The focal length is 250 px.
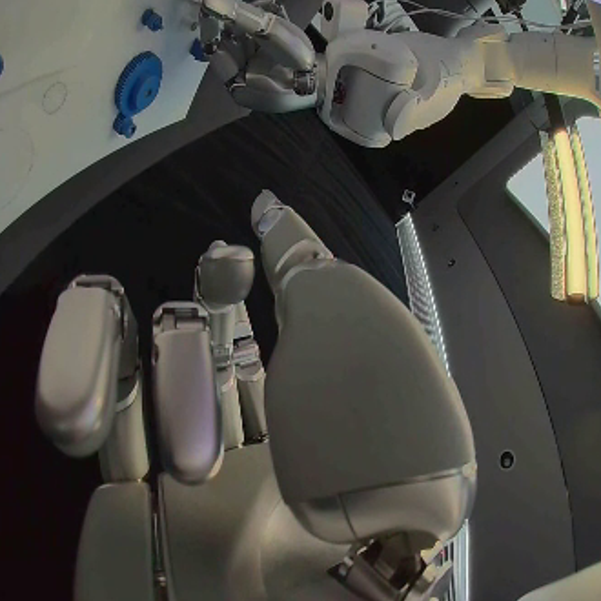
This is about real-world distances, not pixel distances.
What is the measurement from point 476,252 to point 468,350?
0.726 meters

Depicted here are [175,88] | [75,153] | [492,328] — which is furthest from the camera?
[492,328]

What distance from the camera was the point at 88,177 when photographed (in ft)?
0.711

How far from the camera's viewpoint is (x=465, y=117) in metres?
2.144

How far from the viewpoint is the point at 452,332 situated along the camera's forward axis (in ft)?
5.273

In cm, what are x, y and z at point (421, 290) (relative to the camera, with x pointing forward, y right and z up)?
(203.9, 107.5, 7.0)

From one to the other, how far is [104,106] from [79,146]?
0.041 m

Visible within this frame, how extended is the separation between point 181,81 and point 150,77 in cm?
10.0

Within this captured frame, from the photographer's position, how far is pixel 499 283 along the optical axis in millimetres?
1448

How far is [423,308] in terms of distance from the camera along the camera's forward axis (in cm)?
192.3

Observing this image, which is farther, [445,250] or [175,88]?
[445,250]

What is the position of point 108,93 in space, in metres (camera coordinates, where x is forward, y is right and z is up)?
(0.156, -0.179, 0.159)

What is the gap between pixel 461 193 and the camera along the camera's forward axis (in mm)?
2157

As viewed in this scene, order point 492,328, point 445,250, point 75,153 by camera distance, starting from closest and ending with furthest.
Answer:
point 75,153, point 492,328, point 445,250

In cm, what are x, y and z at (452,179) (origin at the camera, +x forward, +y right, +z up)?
(236.0, 172.9, 108.0)

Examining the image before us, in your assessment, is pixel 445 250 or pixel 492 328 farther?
pixel 445 250

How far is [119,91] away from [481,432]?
5.720 ft

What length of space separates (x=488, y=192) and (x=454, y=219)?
16.30 inches

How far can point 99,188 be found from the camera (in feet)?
0.821

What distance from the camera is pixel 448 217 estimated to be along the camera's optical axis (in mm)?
2172

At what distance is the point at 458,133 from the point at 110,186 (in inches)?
125.51

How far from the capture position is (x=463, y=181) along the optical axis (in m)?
2.218

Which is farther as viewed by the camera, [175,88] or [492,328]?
[492,328]
